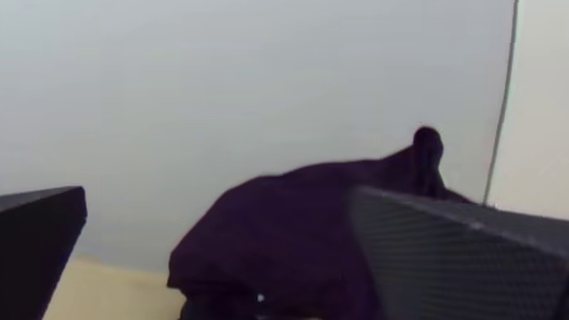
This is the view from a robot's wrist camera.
is point (96, 122) further away than 100 cm from cam -> No
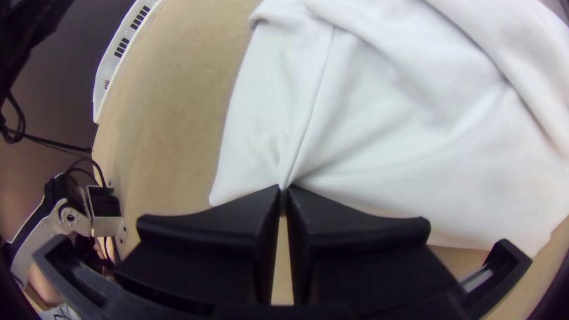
is point (124, 101) further away than 60 cm from cam -> No
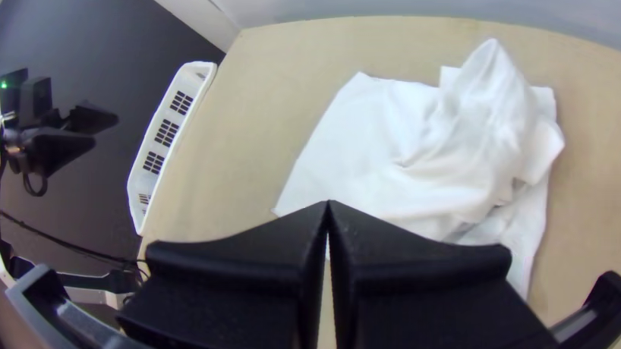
is point (368, 179) further away than 14 cm from cam -> Yes
